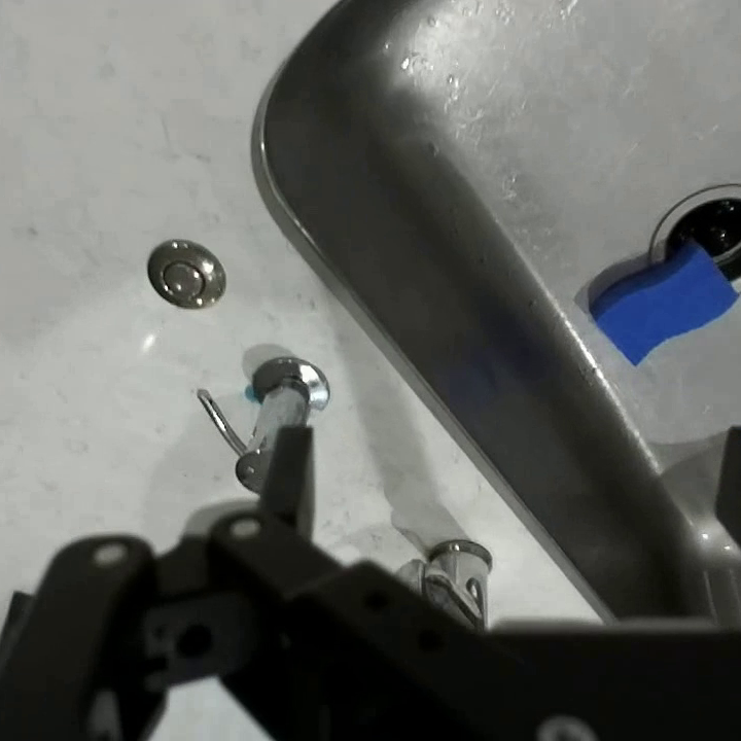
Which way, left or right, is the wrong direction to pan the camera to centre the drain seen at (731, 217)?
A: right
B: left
B
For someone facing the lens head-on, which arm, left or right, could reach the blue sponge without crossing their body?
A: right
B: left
B
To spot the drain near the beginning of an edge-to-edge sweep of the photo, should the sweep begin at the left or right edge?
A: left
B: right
B
